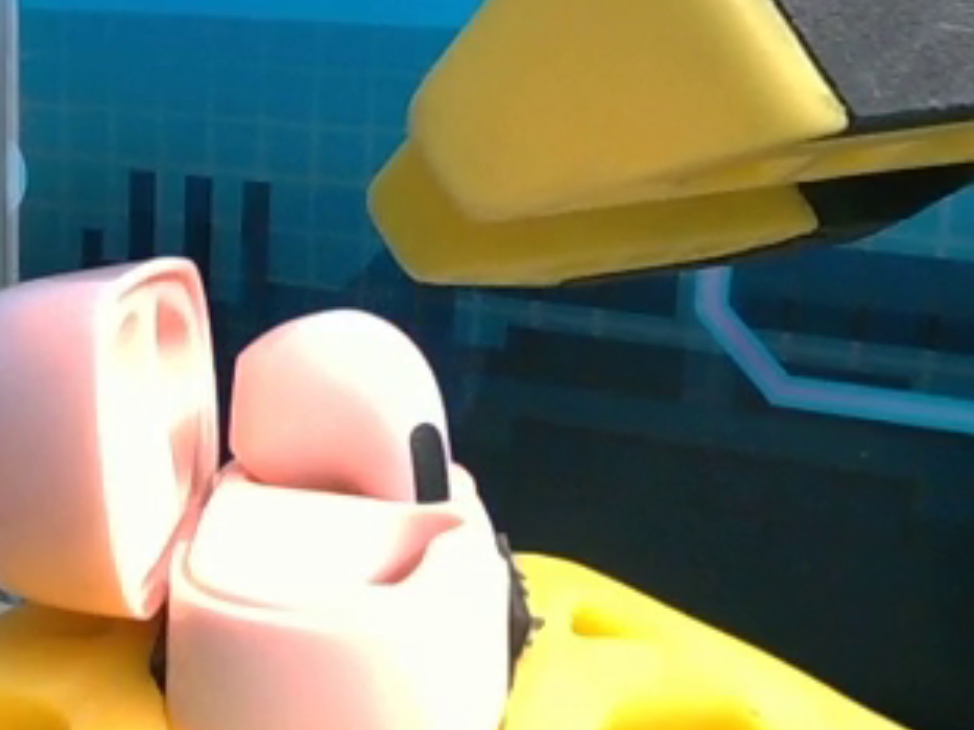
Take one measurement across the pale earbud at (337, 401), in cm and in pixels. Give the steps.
True size ≈ 1.6 cm
Edge pixels: (232, 392), (444, 412)
Size in pixels = √((444 - 232)² + (412 - 392)²) = 213 px
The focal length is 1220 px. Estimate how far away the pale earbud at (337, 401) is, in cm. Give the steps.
Depth = focal length × true size / size in pixels = 1220 × 1.6 / 213 = 9.2 cm
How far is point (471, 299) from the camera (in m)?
0.758
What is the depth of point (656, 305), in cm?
71.6
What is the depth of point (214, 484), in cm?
8.7
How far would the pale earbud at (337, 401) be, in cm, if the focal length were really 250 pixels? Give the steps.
Depth = focal length × true size / size in pixels = 250 × 1.6 / 213 = 1.9 cm
